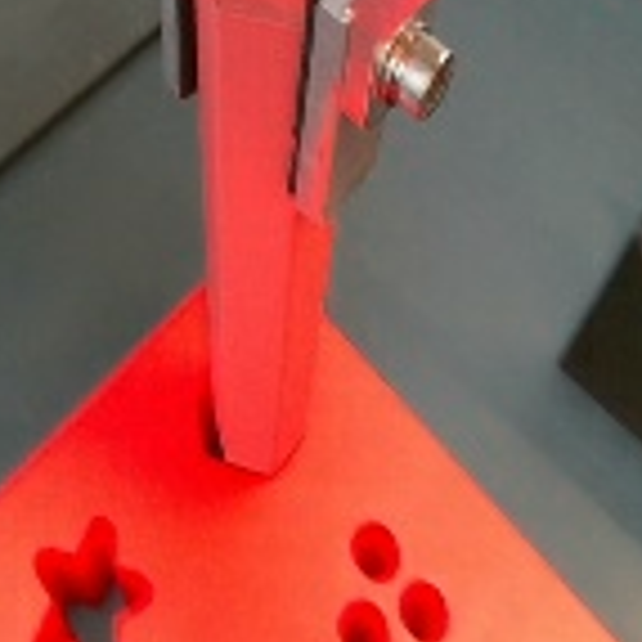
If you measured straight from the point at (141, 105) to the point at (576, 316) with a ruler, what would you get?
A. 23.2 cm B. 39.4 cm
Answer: A
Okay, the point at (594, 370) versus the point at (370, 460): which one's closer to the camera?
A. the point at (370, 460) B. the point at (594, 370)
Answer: A
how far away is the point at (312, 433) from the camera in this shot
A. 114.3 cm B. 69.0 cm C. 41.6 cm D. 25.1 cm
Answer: D
